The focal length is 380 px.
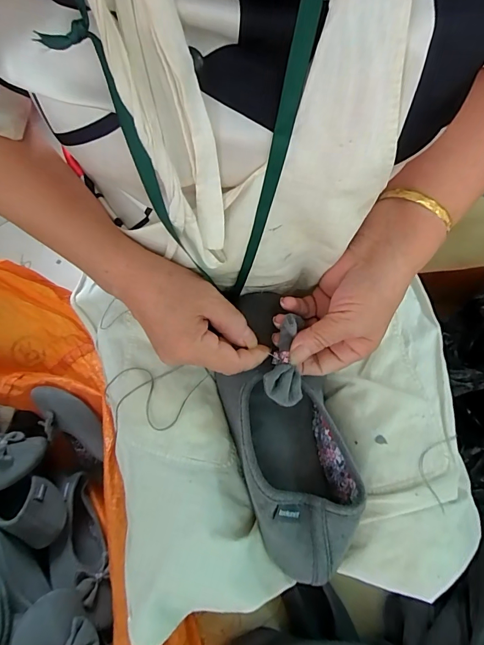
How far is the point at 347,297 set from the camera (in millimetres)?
296

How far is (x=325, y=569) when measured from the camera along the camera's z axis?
0.316 meters

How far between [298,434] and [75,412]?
0.456 m

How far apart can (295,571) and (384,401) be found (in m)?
0.157

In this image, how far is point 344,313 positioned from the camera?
11.74 inches

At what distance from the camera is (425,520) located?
0.316 meters

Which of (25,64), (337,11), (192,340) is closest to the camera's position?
(337,11)

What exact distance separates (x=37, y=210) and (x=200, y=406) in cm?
21.2

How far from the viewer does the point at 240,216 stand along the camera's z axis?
25.3 cm

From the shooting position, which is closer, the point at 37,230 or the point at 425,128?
the point at 425,128

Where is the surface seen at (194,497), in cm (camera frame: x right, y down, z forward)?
(-4.0, 14.4, 32.1)

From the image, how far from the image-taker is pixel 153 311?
290 mm

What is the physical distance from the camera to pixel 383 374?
362mm

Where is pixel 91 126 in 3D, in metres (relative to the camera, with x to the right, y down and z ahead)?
(-0.082, -0.106, 0.197)

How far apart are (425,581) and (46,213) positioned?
0.404 metres

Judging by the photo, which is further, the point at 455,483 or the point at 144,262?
the point at 455,483

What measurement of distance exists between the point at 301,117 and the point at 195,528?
30.2 cm

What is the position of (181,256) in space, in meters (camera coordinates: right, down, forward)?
(-0.049, -0.053, 0.299)

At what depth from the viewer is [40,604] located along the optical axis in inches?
19.74

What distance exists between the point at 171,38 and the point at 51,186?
0.177m

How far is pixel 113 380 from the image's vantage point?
0.378 m

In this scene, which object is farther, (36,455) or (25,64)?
(36,455)

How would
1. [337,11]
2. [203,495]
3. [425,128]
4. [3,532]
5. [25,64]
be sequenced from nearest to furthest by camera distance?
[337,11] < [25,64] < [425,128] < [203,495] < [3,532]
